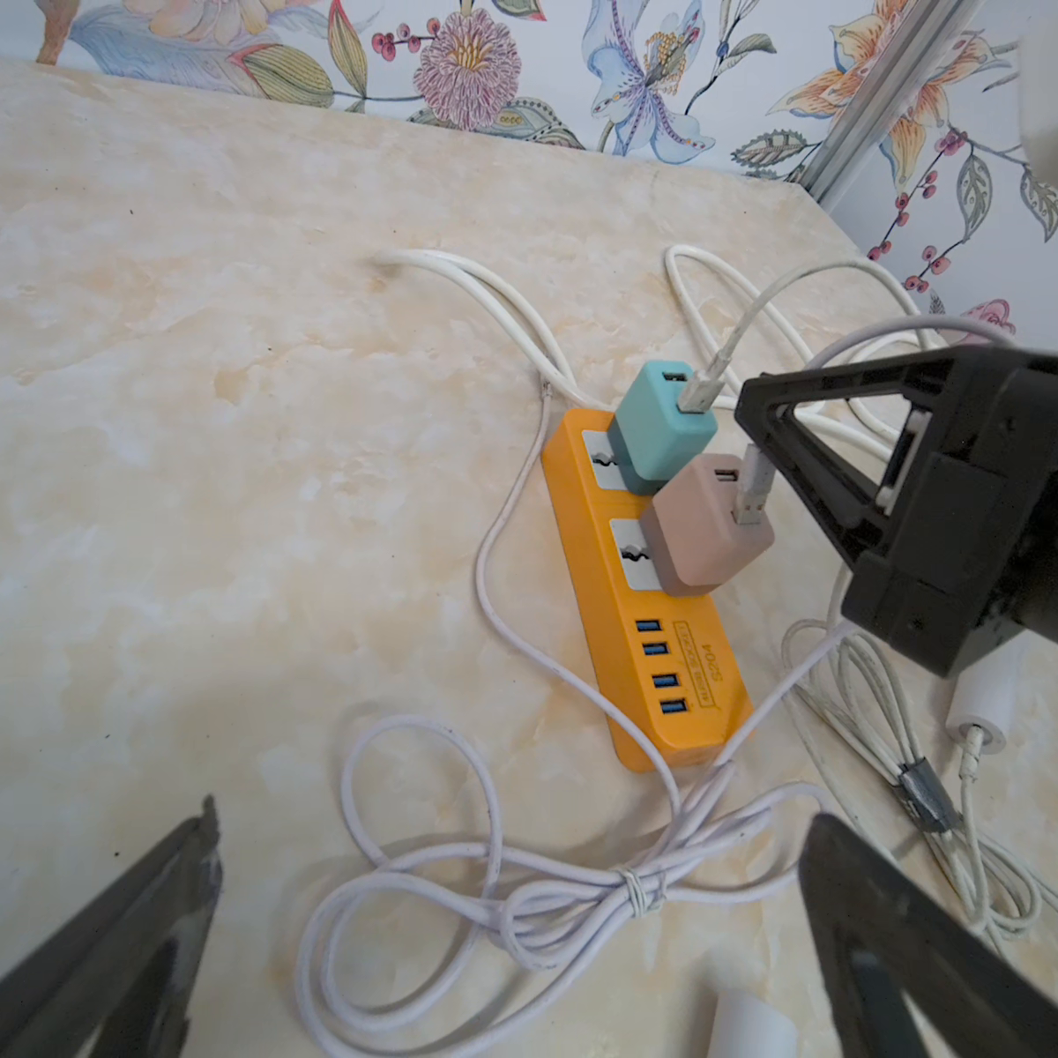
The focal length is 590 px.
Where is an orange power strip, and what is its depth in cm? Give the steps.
Pixel: (666, 666)
Edge pixels: (567, 412), (701, 762)
Span in pixels = sqrt((701 - 567)^2 + (762 - 412)^2) = 375 px
Real span ≈ 15.5 cm
Depth = focal length * real span / span in pixels = 590 * 15.5 / 375 = 24.4 cm
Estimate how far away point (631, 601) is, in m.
0.243
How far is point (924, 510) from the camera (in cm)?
13.1
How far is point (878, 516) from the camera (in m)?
0.165
